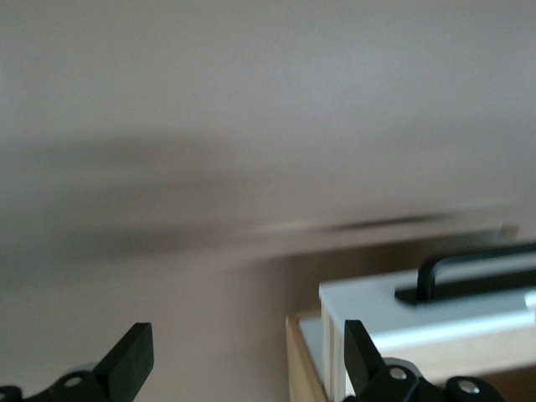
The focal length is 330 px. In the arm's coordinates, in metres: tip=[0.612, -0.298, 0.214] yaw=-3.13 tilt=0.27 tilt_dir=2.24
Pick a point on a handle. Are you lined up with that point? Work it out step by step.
Handle: at (430, 268)
Where the gripper would land: (229, 203)
Offset right in the picture ≈ 0.160 m
Offset up in the picture ≈ -0.025 m
Picture right, in the arm's axes = (cos(yaw), sin(yaw)) = (cos(-3.13), sin(-3.13)) = (-1.000, -0.012)
Picture up, in the arm's axes = (-sin(yaw), cos(yaw)) = (0.012, -1.000)
Move = offset right * picture right + offset up * picture up = 0.160 * (-1.000, -0.012) + (-0.025) * (0.012, -1.000) = (-0.160, 0.023) m
New position = tip + move = (0.612, -0.298) + (-0.160, 0.023) = (0.452, -0.275) m
Distance to move = sqrt((-0.160)^2 + 0.023^2) = 0.162 m
Lined up (within 0.02 m)? 0.162 >= 0.02, so no
